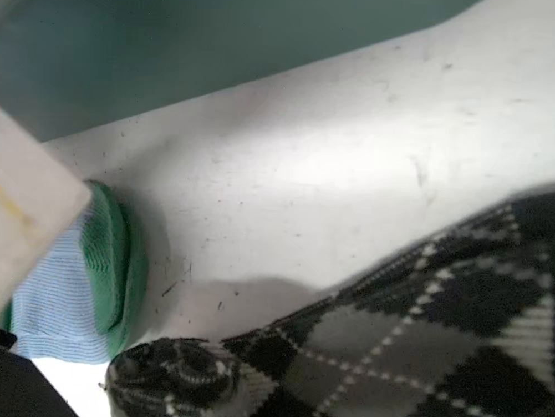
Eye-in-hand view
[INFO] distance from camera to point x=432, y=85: 4.4in
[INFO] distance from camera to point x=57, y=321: 7.7in
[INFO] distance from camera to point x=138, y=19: 4.0in
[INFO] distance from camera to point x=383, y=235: 4.5in
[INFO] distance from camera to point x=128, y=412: 3.5in
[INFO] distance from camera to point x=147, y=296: 6.6in
